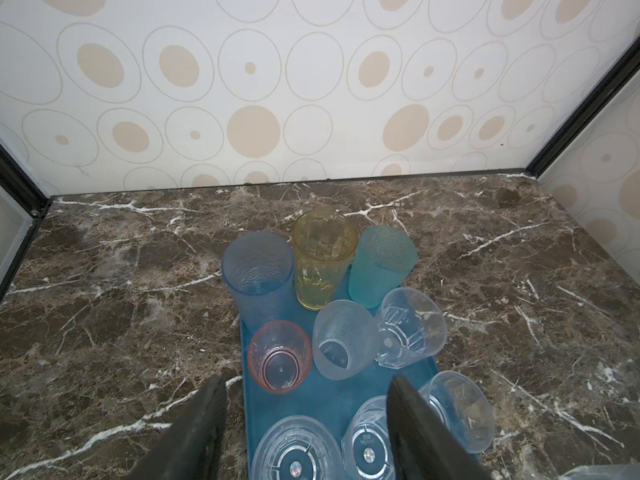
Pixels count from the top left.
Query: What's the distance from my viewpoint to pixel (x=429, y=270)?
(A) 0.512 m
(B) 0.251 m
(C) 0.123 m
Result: A
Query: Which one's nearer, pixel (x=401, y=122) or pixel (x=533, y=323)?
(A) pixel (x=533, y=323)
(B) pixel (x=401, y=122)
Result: A
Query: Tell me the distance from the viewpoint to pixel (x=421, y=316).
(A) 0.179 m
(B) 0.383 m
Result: B
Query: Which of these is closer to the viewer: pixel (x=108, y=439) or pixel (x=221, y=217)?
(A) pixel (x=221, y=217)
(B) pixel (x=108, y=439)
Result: B
